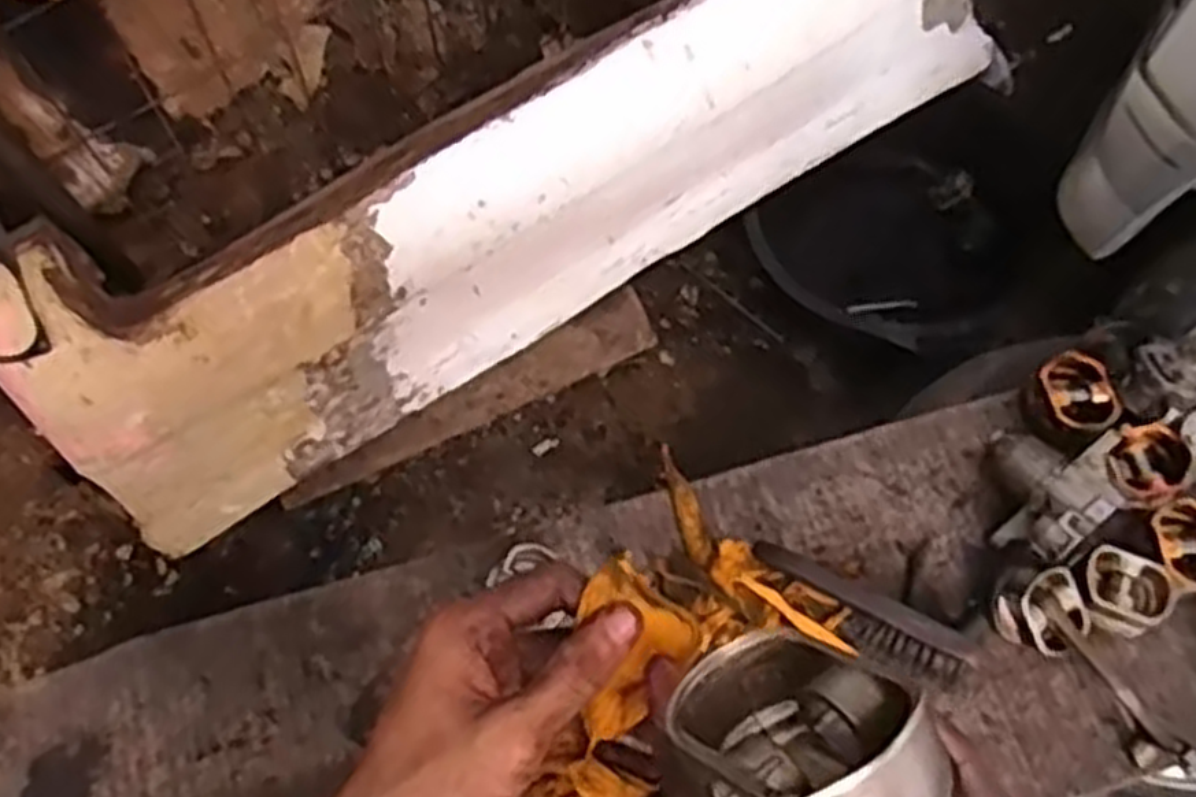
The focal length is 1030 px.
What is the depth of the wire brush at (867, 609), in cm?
86.8
